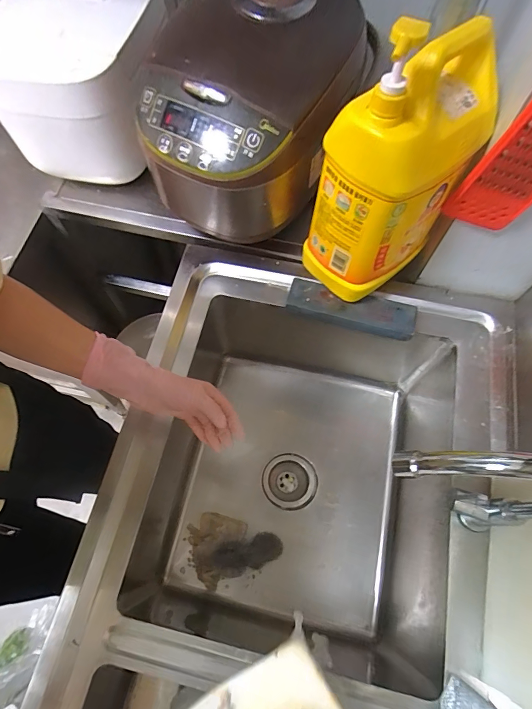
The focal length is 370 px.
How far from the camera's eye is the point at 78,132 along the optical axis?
22.76 inches

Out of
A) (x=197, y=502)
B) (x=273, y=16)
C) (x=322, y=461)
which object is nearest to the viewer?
(x=273, y=16)

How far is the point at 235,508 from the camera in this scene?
35.80 inches

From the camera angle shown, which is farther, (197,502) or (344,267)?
(197,502)

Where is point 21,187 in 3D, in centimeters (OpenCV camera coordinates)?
(-57.6, -38.5, 88.3)

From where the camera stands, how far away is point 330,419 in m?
0.842

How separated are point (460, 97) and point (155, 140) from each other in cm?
36.3

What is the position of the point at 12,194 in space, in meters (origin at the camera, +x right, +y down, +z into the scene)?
(-0.607, -0.373, 0.893)

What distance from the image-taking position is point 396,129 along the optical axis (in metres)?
0.403

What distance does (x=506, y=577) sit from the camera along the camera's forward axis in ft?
1.438

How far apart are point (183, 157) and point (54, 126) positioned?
0.243 metres

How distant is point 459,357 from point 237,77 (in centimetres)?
55.5

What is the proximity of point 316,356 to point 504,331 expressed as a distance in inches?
12.94

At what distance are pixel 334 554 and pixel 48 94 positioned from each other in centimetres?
88.8

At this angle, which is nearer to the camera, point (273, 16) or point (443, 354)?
point (273, 16)

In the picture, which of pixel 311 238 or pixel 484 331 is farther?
pixel 484 331

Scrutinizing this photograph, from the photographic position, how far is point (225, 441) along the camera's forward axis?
0.483m

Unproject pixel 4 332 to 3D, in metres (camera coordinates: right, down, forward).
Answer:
(-0.277, -0.021, 0.381)

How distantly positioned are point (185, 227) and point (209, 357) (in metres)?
0.296

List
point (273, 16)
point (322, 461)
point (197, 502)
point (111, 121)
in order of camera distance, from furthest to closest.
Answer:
point (197, 502) → point (322, 461) → point (111, 121) → point (273, 16)

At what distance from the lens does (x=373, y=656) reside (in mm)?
558

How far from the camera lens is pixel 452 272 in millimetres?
657

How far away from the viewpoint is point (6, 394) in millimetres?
442
